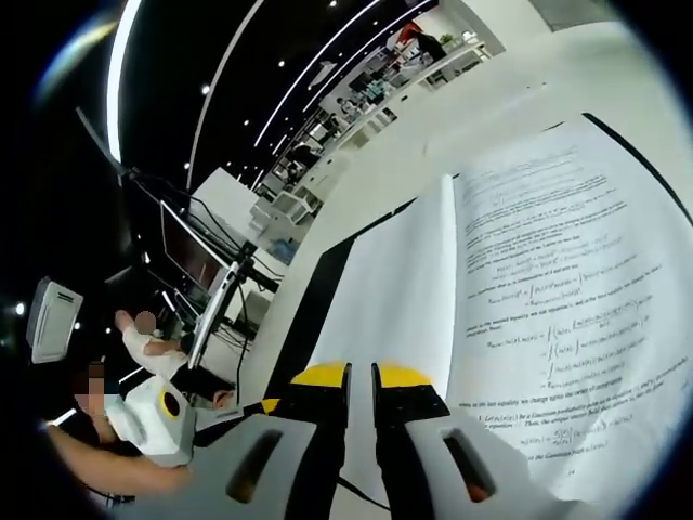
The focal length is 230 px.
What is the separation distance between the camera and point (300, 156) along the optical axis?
169.38 inches

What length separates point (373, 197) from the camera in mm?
422

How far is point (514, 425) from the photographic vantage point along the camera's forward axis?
0.216ft

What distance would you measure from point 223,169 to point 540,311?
5.434 m

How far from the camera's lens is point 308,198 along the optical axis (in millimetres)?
3069

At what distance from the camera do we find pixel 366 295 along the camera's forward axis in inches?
9.46

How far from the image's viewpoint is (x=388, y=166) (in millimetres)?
479

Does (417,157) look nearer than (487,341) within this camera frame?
No

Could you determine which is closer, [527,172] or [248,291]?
[527,172]

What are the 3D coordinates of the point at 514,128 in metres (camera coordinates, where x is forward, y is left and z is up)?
(0.195, -0.199, 0.171)

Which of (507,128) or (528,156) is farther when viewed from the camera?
(507,128)

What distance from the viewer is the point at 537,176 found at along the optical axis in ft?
0.427

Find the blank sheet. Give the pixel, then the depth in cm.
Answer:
(389, 314), 19.1 cm

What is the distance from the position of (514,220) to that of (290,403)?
0.170 meters

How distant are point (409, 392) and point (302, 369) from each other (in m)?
0.211

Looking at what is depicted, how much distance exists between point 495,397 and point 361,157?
2.859 feet

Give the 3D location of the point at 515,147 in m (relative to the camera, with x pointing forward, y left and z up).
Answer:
(0.164, -0.160, 0.117)

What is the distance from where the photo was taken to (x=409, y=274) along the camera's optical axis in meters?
0.199
